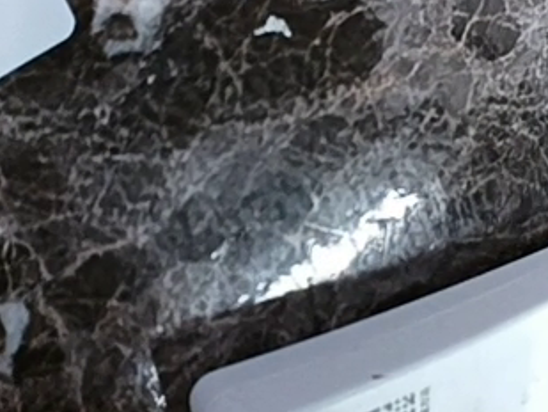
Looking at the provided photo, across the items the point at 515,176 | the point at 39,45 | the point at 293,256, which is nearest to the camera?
the point at 39,45

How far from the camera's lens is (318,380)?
0.300 ft

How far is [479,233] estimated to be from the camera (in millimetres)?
123

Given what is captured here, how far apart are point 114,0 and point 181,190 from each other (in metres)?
0.03

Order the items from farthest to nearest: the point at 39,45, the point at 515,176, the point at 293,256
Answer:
the point at 515,176, the point at 293,256, the point at 39,45

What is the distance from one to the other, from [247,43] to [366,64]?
23 millimetres

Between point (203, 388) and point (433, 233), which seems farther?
point (433, 233)

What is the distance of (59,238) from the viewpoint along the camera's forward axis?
0.08m

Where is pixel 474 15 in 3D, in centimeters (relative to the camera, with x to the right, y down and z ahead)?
(3.9, -3.7, 11.1)

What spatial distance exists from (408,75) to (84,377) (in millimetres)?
76

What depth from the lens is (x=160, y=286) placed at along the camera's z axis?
0.304ft

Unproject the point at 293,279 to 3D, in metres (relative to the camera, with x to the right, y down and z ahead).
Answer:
(0.003, 0.013, 0.104)

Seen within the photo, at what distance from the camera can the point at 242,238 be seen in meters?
0.10

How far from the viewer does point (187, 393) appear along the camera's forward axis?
3.87 inches

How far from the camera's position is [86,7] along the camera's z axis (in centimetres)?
8.0

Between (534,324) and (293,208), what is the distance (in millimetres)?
50

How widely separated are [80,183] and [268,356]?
4.1cm

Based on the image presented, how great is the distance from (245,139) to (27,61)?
3.5 cm

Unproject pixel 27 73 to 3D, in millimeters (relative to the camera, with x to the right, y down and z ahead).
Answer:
(-34, -18, 78)

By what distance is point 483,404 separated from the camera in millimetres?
102

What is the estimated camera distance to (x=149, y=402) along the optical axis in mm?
96

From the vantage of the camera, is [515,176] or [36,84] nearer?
[36,84]

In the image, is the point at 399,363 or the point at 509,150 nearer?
the point at 399,363
